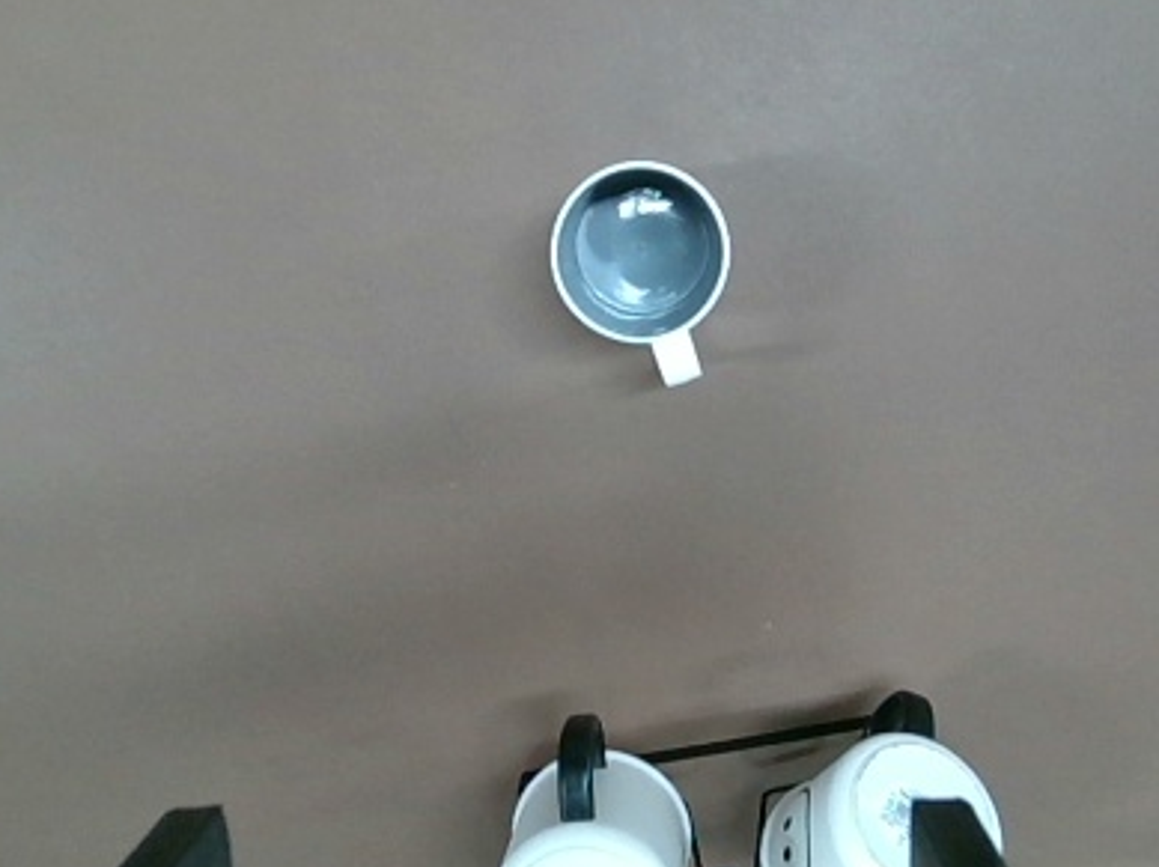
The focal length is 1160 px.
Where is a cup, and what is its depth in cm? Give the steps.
Location: (645, 248)
Endpoints: (617, 337), (664, 165)
Size in the image = sqrt((664 - 617)^2 + (337 - 165)^2) = 178 px
Physical size: about 8.8 cm
Depth = focal length * physical size / size in the image = 1160 * 8.8 / 178 = 57.3 cm
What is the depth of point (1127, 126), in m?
0.598
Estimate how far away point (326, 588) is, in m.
0.651
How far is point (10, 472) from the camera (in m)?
0.647
